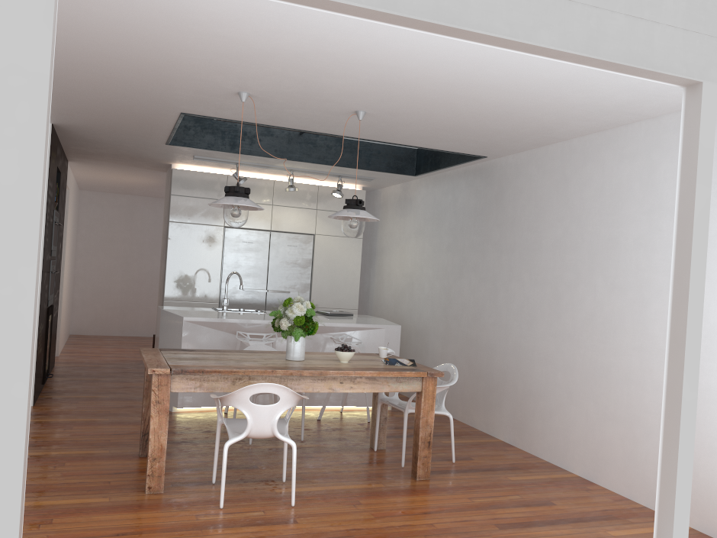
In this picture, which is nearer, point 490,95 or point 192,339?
point 490,95

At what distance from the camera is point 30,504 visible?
12.0 feet

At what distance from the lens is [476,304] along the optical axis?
640cm

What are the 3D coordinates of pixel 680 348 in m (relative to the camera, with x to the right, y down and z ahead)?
(1.37, 0.34, 2.86)

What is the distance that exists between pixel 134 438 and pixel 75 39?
2919mm

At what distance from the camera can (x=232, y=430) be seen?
3.97 m

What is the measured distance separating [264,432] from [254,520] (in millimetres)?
480

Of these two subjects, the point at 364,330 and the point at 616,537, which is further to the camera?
the point at 364,330

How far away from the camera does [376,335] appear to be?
6.71 m

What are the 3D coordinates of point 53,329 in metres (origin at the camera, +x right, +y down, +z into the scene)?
(-3.45, 0.68, 7.67)

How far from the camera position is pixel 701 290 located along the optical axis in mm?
2866

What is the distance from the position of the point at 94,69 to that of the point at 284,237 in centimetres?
426

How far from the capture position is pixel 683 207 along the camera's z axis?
9.53 feet

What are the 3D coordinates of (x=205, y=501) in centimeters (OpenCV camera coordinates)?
(-87, 133, 385)

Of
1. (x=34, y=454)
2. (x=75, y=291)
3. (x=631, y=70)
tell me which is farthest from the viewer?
(x=75, y=291)

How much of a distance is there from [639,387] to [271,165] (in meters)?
4.65

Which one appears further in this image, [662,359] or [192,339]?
[192,339]

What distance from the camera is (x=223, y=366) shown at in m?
4.13

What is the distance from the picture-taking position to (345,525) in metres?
3.62

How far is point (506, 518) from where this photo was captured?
12.7 feet

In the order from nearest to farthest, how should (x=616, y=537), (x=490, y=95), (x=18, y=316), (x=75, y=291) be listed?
1. (x=18, y=316)
2. (x=616, y=537)
3. (x=490, y=95)
4. (x=75, y=291)

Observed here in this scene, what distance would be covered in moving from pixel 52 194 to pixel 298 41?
3.99 meters

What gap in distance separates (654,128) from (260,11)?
8.98ft
